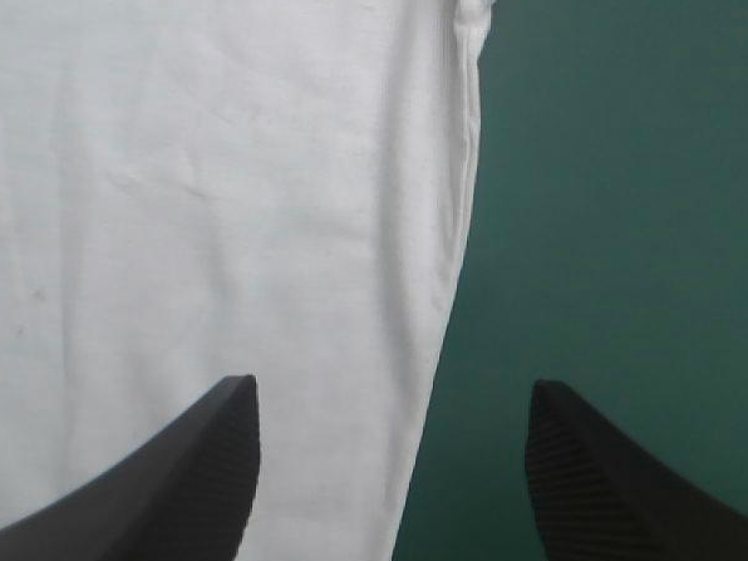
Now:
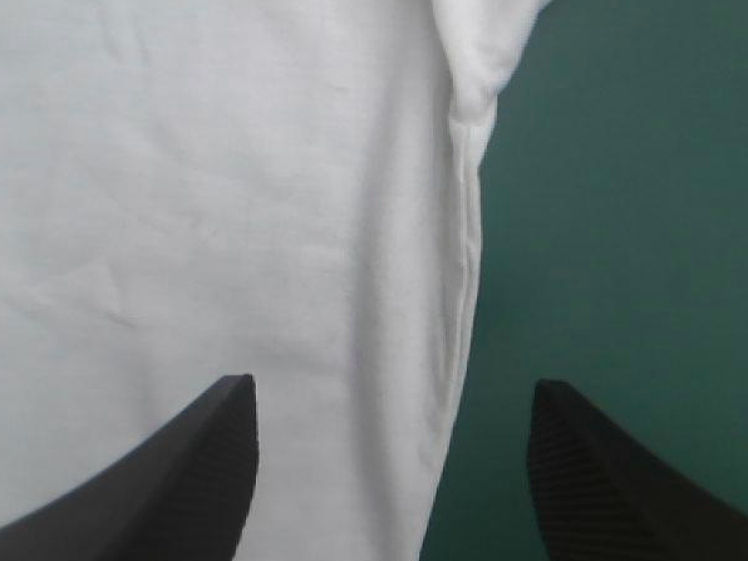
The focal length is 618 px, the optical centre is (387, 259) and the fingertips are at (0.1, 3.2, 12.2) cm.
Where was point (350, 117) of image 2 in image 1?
[376, 30]
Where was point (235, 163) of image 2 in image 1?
[285, 67]
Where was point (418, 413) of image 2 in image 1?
[431, 266]
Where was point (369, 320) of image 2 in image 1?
[391, 191]
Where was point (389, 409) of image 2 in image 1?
[407, 264]
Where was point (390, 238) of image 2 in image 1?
[408, 122]
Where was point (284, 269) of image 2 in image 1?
[323, 152]
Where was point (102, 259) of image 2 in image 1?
[181, 143]
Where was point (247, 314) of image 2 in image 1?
[294, 189]
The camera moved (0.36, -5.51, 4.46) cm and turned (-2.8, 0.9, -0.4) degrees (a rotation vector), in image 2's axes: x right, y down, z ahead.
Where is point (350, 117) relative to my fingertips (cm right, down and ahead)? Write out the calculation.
In image 1: (376, 30)
Lens distortion: small
Without the rotation = (376, 30) rotated by (2.8, -0.9, 0.4) degrees = (368, -5)
Parallax in y = -5 - 117 = -122 px
Pixels from centre = -5 - 259 = -264 px
Depth = (focal length * move down - pixels from centre * move ahead) / parallax = (618 * (-5.51) - (-264) * 4.46) / (-122) = (-3405.18 - (-1177.44)) / (-122) = -2227.74 / (-122) = 18.3 cm
Right of the camera = (x - centre x) * depth / focal length = (350 - 387) * 18.3 / 618 = -1.1 cm
Down from the camera = (y - centre y) * depth / focal length = (117 - 259) * 18.3 / 618 = -4.2 cm
From the fingertips = (right, down, depth) - fingertips = (-1.1, -4.2, 18.3) - (0.1, 3.2, 12.2) = (-1.2, -7.4, 6.1) cm
If I closed now, would that point be between the fingertips? no
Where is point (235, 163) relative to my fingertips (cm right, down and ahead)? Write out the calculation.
In image 1: (285, 67)
Lens distortion: small
Without the rotation = (285, 67) rotated by (2.8, -0.9, 0.4) degrees = (275, 32)
Parallax in y = 32 - 163 = -131 px
Pixels from centre = 32 - 259 = -227 px
Depth = (focal length * move down - pixels from centre * move ahead) / parallax = (618 * (-5.51) - (-227) * 4.46) / (-131) = (-3405.18 - (-1012.42)) / (-131) = -2392.76 / (-131) = 18.3 cm
Right of the camera = (x - centre x) * depth / focal length = (235 - 387) * 18.3 / 618 = -4.5 cm
Down from the camera = (y - centre y) * depth / focal length = (163 - 259) * 18.3 / 618 = -2.8 cm
From the fingertips = (right, down, depth) - fingertips = (-4.5, -2.8, 18.3) - (0.1, 3.2, 12.2) = (-4.6, -6.0, 6.1) cm
If I closed now, would that point be between the fingertips? no
